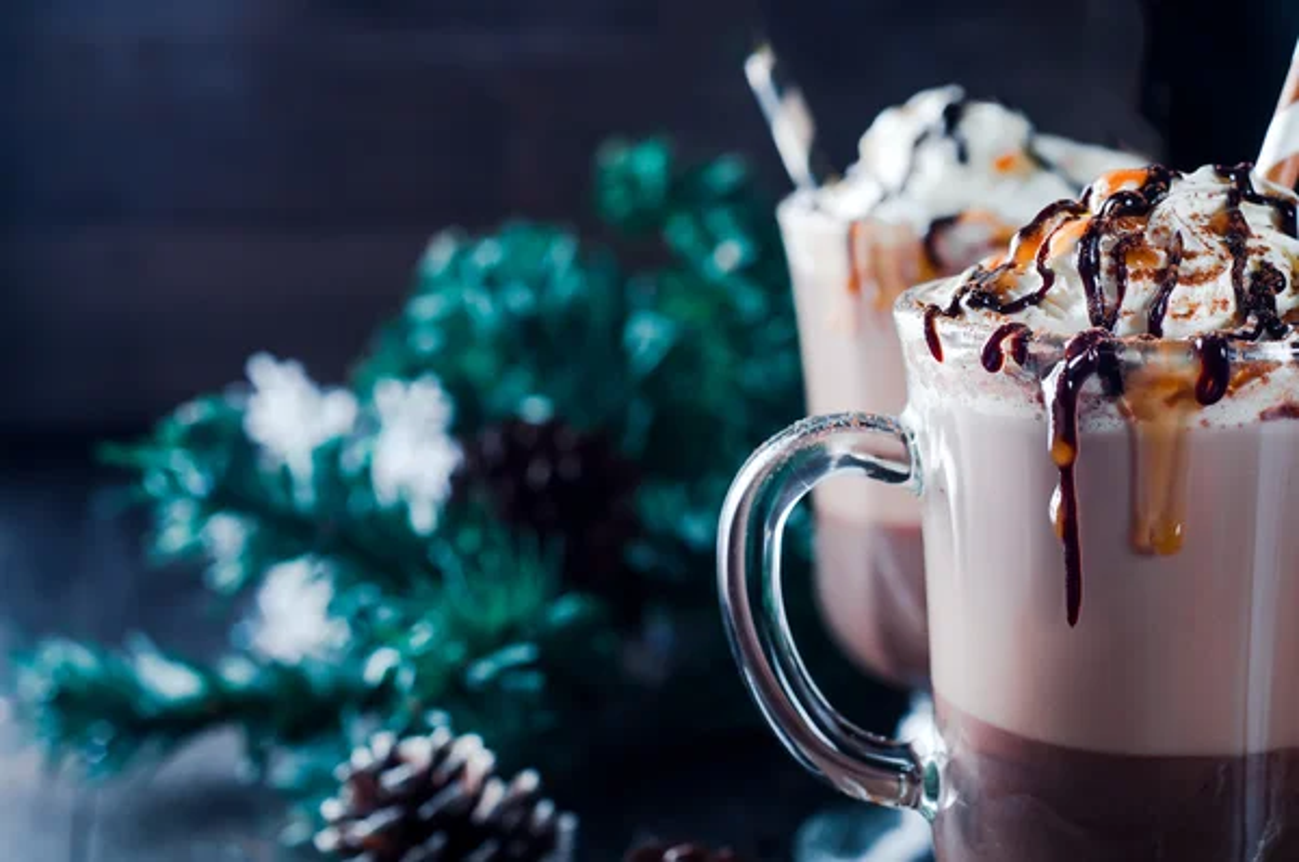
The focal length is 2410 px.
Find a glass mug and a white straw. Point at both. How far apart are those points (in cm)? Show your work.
Glass mug: at (860, 382), depth: about 52.0 cm
White straw: at (784, 118), depth: about 55.6 cm
Difference in the image plane: about 6.3 cm
Depth difference = 55.6 - 52.0 = 3.6 cm
Total distance = sqrt(difference in the image plane^2 + depth difference^2) = sqrt(6.3^2 + 3.6^2) = 7.3 cm
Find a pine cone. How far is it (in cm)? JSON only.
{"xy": [566, 497], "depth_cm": 62.6}
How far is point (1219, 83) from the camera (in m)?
0.555
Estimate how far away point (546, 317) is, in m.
0.670
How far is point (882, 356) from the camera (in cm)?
51.5
